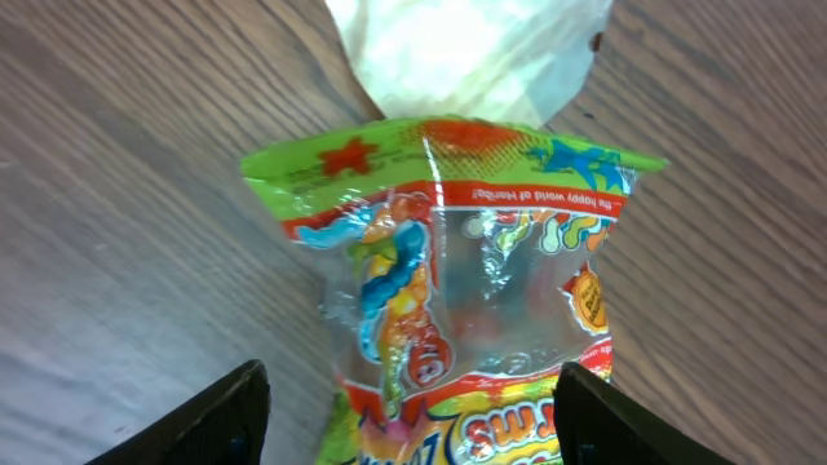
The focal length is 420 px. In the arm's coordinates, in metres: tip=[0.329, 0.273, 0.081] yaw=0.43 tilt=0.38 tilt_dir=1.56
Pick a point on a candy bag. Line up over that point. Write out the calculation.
Candy bag: pixel (451, 284)
Spot straight below the gripper: (389, 330)
Error right in the picture ≈ 0.021 m
Error up in the picture ≈ 0.014 m
Picture right, in the arm's axes = (cos(yaw), sin(yaw)) = (cos(0.43), sin(0.43)) = (0.909, 0.417)
Picture up, in the arm's axes = (-sin(yaw), cos(yaw)) = (-0.417, 0.909)
Move = error right × picture right + error up × picture up = 0.021 × (0.909, 0.417) + 0.014 × (-0.417, 0.909) = (0.013, 0.021) m
Target = tip + move = (0.329, 0.273) + (0.013, 0.021) = (0.342, 0.294) m
Distance to move = √(0.013² + 0.021²) = 0.025 m
Already lined up (within 0.02 m)? 0.025 ≥ 0.02, so no
